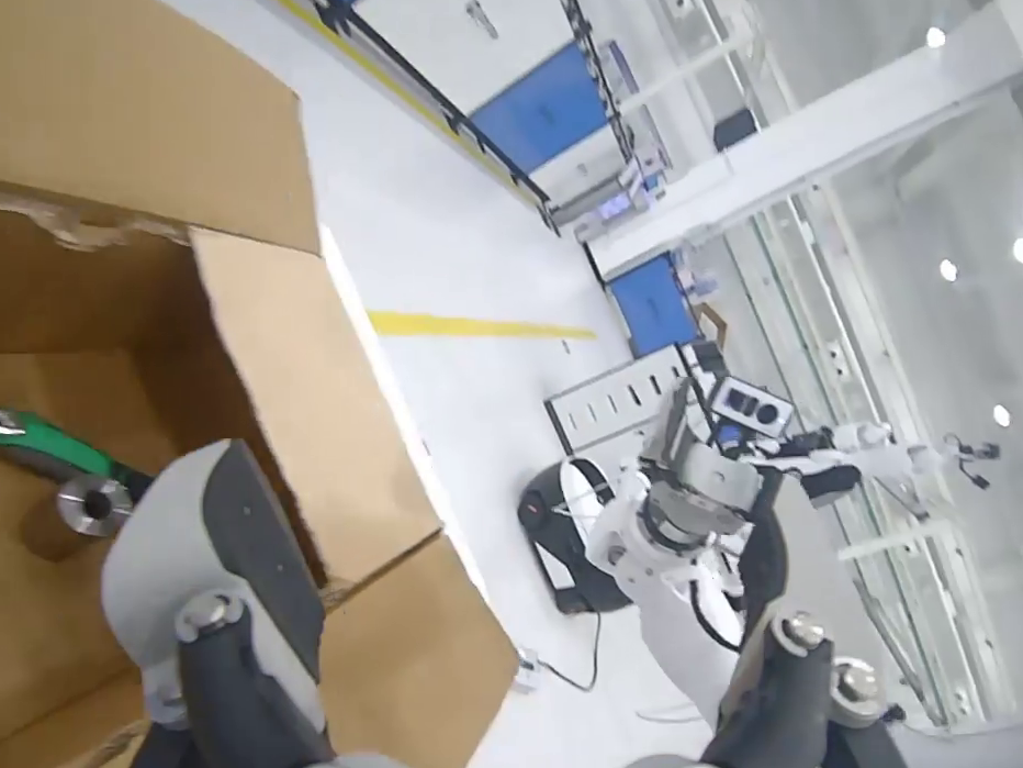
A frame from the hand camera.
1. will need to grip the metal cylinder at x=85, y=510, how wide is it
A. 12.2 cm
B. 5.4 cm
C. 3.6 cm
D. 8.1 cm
C
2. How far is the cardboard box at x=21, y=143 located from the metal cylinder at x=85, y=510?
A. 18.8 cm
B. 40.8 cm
A
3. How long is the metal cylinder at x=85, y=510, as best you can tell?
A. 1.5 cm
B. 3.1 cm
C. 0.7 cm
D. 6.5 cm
D
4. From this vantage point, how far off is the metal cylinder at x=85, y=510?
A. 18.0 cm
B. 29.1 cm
B
